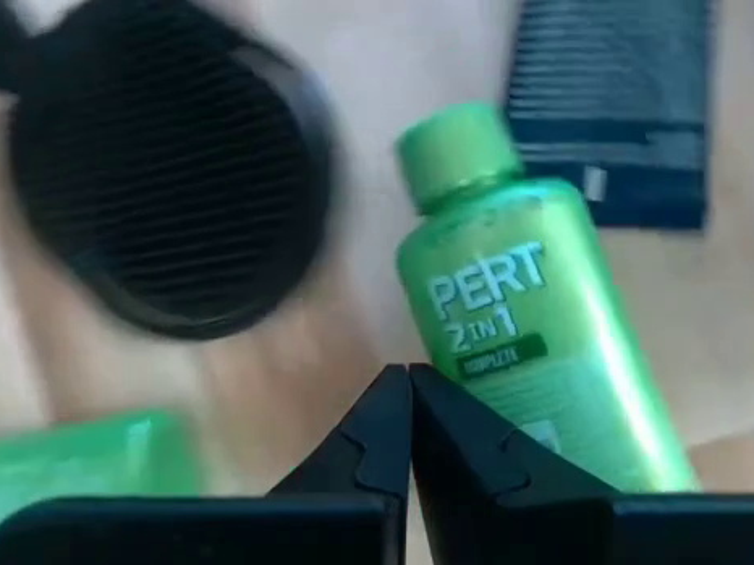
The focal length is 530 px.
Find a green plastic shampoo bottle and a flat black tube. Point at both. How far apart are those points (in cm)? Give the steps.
Green plastic shampoo bottle: pixel (533, 308), depth ~ 8.7 cm
Flat black tube: pixel (614, 106), depth ~ 10.4 cm
Difference across the image ~ 4.5 cm
Depth difference = 10.4 - 8.7 = 1.7 cm
Distance = sqrt(difference across the image**2 + depth difference**2) = sqrt(4.5**2 + 1.7**2) = 4.8 cm
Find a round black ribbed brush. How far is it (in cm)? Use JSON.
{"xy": [162, 186], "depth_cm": 13.0}
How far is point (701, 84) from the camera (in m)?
0.104
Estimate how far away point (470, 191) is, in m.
0.092
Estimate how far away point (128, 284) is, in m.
0.131
